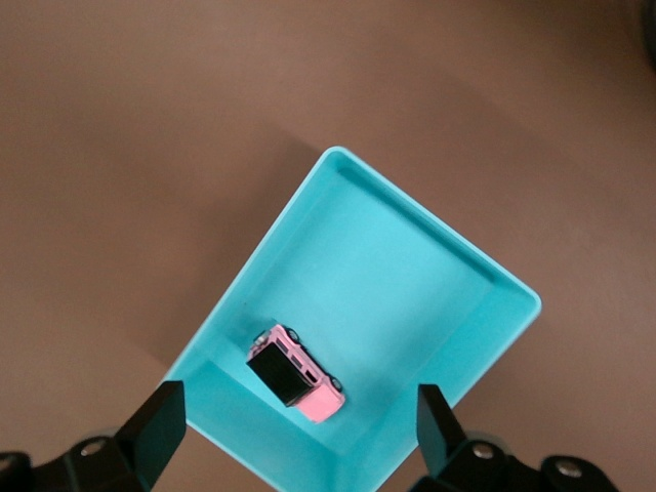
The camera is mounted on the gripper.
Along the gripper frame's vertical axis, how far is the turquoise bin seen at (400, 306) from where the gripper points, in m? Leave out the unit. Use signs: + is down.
+0.044

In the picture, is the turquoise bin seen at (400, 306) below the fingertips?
no

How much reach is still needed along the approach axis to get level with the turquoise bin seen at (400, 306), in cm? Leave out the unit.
29.4

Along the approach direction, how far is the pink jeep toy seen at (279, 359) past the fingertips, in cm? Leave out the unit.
26.1

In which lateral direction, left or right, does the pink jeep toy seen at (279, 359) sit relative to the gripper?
left

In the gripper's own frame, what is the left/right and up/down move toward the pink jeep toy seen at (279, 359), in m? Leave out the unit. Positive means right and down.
[-0.043, +0.093]

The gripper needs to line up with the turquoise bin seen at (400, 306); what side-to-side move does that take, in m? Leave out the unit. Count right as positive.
+0.095

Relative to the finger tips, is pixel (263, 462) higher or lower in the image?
lower

